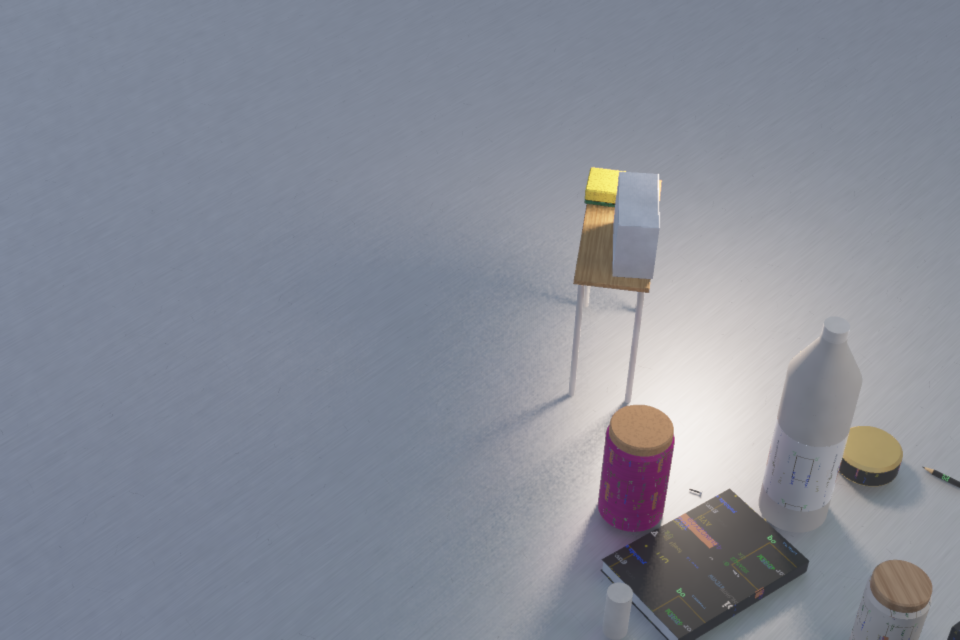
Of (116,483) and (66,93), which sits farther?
(66,93)

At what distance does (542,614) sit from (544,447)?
0.909 ft

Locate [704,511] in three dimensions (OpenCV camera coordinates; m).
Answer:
(0.283, 0.242, 1.867)

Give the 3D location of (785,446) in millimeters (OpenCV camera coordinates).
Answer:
(371, 154, 1796)

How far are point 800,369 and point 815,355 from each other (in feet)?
0.088

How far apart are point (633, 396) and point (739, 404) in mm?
147

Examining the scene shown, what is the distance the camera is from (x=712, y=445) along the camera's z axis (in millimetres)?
1985

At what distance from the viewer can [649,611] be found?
1756 millimetres

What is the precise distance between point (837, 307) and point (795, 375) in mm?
505

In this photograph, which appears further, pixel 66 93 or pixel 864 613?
pixel 66 93

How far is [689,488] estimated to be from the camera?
6.297ft

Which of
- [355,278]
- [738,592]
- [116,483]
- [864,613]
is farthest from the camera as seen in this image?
[355,278]

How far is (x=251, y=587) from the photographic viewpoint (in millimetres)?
1784

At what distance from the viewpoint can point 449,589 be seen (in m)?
1.790

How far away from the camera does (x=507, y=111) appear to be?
2.589m

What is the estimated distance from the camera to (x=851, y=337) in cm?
215.9

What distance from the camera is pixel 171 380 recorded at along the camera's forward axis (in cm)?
205.3
